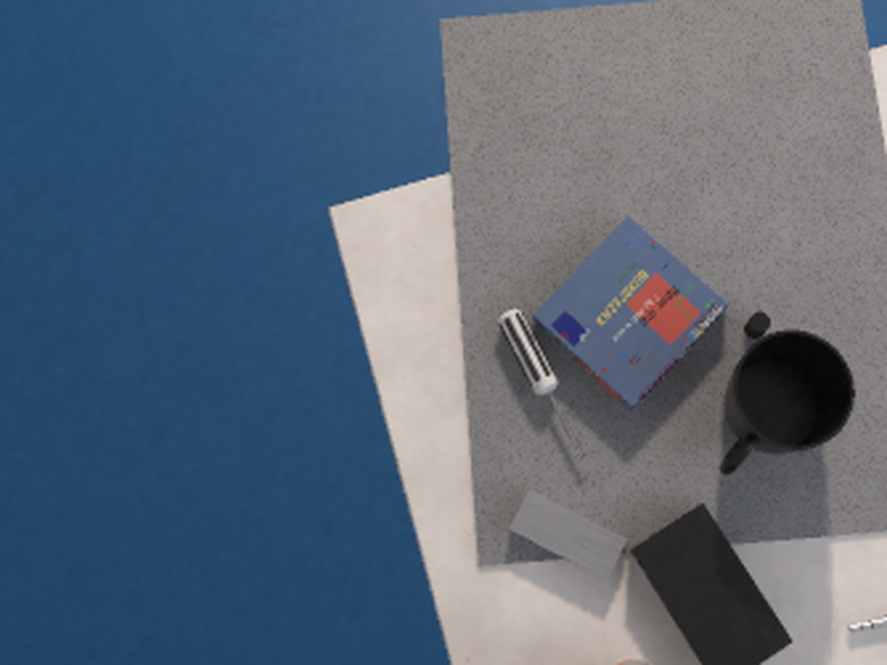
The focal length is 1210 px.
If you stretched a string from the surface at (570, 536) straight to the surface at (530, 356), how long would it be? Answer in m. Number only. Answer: 0.138
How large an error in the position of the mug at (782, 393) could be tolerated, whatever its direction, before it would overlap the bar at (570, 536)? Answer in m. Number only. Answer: 0.086
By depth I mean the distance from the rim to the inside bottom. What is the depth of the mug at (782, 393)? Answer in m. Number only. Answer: 0.088
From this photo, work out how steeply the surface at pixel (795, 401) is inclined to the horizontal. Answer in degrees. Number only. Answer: 0
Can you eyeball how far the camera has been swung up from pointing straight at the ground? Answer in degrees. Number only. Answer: 12
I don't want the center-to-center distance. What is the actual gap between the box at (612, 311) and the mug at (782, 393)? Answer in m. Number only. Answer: 0.037
